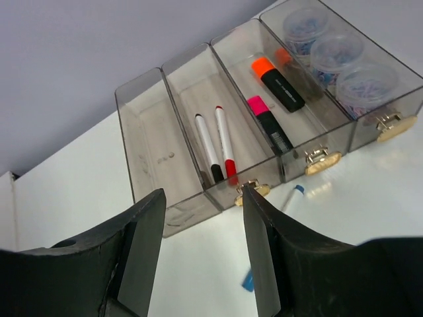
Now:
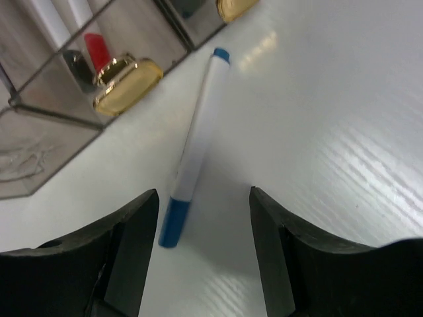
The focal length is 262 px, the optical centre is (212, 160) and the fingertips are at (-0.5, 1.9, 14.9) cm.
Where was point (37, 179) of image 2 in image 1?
[177, 229]
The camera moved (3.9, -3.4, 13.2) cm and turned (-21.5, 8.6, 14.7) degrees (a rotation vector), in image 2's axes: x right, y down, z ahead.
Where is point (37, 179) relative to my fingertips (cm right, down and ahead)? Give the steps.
Match in image 1: (177, 229)
Lens distortion: small
Without the rotation = (177, 229) rotated by (21.5, -8.6, -14.7) degrees = (144, 142)
Shift in x = 144 − 37 = 107 px
Pixels from centre = 144 − 212 = -68 px
Depth = (focal length × move right − pixels from centre × move ahead) / shift = (262 × 3.9 − (-68) × 13.2) / 107 = (1021.8 − (-897.6)) / 107 = 1919.4 / 107 = 17.9 cm
Right of the camera = (x − centre x) × depth / focal length = (37 − 212) × 17.9 / 262 = -12.0 cm
Down from the camera = (y − centre y) × depth / focal length = (179 − 160) × 17.9 / 262 = 1.3 cm
Offset = (right, down, depth) − fingertips = (-12.0, 1.3, 17.9) − (-0.5, 1.9, 14.9) = (-11.5, -0.6, 3.0) cm
Between the fingers? no
